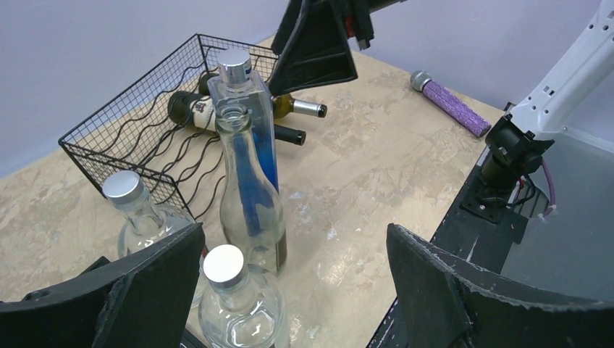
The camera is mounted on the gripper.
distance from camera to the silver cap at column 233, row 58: 30.9 centimeters
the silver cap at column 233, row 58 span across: 3.0 centimeters
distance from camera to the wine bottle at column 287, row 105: 66.9 centimeters
